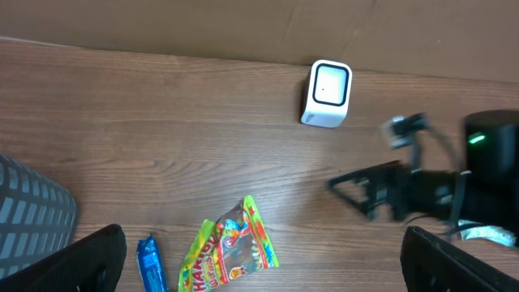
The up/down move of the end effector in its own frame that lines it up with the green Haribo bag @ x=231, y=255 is 29.1cm down.
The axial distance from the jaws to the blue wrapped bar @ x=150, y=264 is 22.8cm.
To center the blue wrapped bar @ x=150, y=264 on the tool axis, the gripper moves 18.1cm to the left and 28.8cm down.
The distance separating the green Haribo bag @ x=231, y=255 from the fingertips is 38.6cm.
